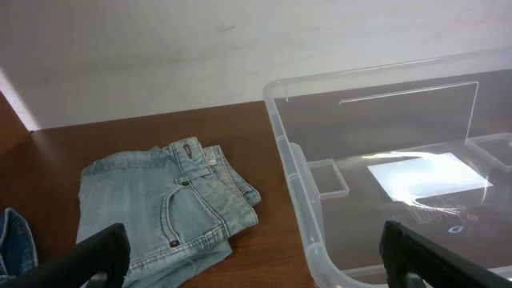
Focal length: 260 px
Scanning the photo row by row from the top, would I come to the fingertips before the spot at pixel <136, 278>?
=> yes
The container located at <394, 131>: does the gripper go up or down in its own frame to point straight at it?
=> down
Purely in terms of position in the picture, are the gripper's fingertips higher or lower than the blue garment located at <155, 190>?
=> lower
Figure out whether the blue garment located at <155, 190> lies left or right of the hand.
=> left
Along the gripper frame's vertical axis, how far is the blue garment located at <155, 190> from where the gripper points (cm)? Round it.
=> down: 13
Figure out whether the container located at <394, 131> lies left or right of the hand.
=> right
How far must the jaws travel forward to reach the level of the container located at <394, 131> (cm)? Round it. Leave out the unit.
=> 28
